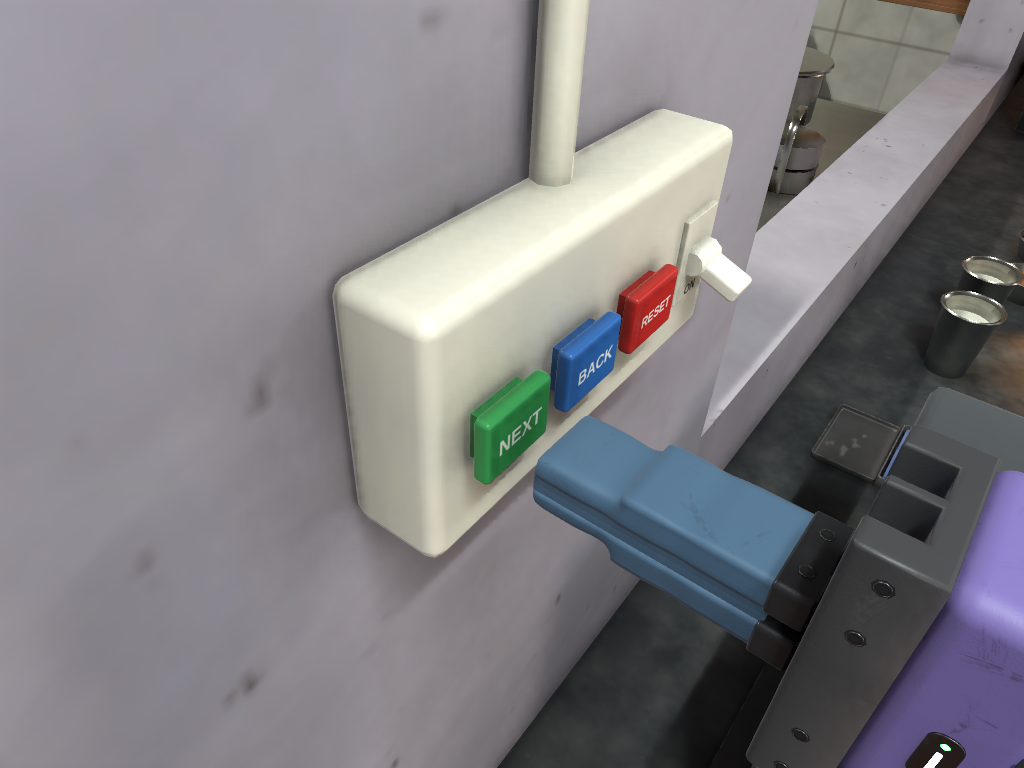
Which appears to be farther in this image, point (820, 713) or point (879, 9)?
point (879, 9)

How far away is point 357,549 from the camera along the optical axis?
0.29 m

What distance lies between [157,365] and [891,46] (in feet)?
8.94

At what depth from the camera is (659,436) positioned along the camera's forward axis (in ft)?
1.89

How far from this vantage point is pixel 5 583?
6.84 inches

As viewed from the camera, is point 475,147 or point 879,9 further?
point 879,9

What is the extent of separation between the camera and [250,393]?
21.2 cm

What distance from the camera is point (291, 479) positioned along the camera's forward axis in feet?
0.79

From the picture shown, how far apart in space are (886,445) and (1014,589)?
80.9 cm

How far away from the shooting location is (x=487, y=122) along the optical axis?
24.8 cm

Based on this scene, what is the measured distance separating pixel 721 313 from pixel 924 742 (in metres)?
0.43

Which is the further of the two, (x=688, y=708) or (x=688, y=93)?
(x=688, y=708)

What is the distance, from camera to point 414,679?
1.267 ft

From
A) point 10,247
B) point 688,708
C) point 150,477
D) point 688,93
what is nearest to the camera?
point 10,247

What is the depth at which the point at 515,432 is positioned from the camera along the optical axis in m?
0.24

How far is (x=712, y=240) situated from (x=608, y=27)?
10.1cm

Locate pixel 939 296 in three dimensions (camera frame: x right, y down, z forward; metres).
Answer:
(0.646, -0.132, 1.153)

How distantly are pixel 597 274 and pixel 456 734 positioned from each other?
1.100 feet

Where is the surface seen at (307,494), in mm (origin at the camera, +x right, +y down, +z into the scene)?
(-67, 36, 251)

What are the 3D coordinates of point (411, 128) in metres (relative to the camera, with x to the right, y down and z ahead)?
(-0.029, -0.074, 0.221)

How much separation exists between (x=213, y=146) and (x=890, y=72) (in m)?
2.72

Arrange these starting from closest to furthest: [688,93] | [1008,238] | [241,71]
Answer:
[241,71] → [688,93] → [1008,238]

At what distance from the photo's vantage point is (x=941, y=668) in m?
0.16
